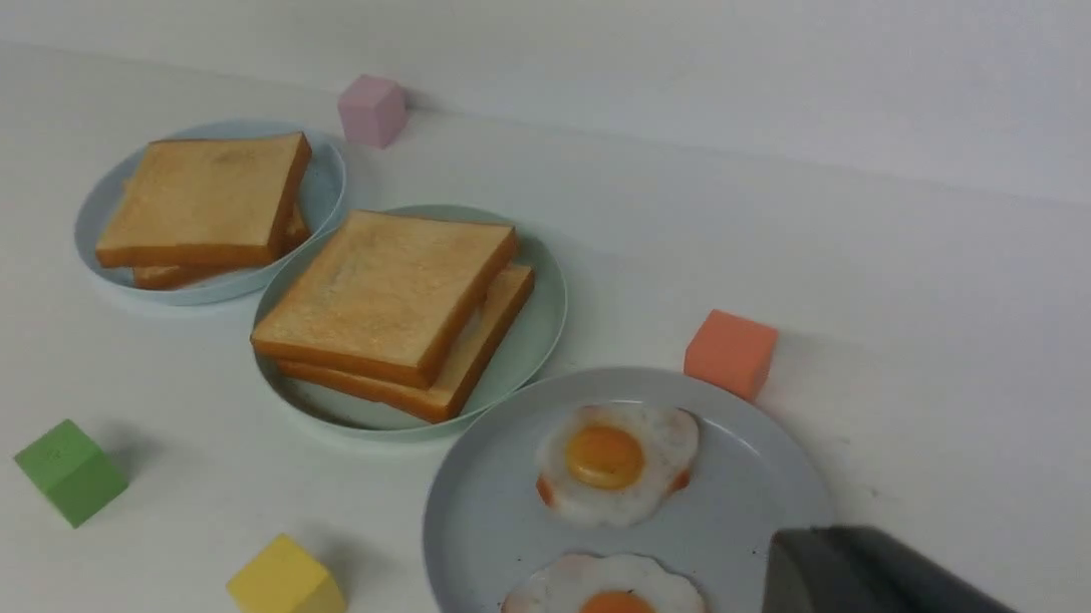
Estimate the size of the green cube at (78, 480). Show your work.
Real size ≈ 4.8 cm
Edge pixels: (43, 436), (101, 508)
Size in pixels = √((101 - 43)² + (508 - 436)²) = 92 px
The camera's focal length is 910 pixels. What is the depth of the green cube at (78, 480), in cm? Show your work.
Distance = focal length × real size / size in pixels = 910 × 4.8 / 92 = 47.5 cm
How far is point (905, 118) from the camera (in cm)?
55.1
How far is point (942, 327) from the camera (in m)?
0.496
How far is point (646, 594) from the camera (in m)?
0.407
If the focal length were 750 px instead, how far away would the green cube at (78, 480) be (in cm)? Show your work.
Distance = focal length × real size / size in pixels = 750 × 4.8 / 92 = 39.1 cm
